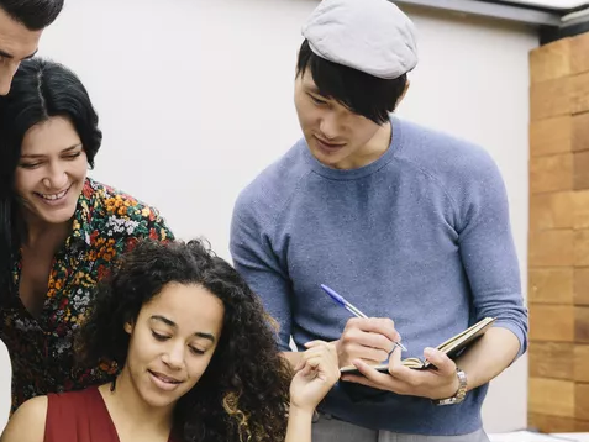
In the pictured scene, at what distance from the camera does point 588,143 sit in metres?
4.44

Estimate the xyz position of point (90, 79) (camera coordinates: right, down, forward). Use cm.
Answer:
(-71, -49, 390)

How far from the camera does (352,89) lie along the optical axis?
6.27 feet

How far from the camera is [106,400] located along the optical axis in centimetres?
200

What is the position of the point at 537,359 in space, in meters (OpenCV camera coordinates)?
(0.99, 0.57, 4.66)

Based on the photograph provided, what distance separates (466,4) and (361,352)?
2850 mm

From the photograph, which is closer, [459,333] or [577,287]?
[459,333]

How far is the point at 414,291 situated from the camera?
2019 millimetres

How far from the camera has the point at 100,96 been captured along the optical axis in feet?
12.8

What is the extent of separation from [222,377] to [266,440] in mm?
140

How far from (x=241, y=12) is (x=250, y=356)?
2.34m

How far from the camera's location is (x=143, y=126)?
400 centimetres

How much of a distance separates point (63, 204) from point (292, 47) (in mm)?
2427

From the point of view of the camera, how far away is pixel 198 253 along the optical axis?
212cm

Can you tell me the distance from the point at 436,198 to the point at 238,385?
49cm

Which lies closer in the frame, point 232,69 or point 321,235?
point 321,235

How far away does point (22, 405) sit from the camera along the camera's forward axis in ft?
6.39

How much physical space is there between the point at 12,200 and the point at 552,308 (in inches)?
120

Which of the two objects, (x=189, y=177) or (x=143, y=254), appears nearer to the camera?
(x=143, y=254)

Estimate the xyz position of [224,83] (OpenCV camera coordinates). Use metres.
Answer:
(-0.26, -0.50, 4.15)

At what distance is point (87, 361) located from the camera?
208 cm
